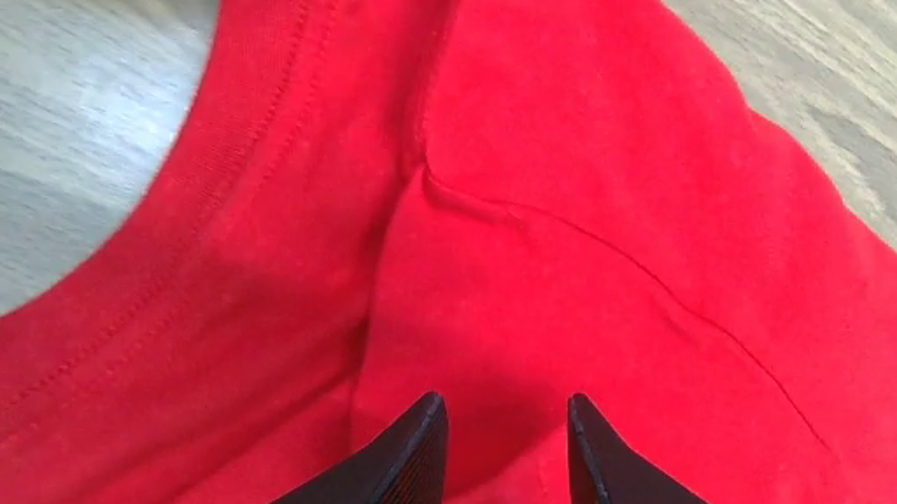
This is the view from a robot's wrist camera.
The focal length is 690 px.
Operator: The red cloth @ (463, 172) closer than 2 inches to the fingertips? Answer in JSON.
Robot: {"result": false}
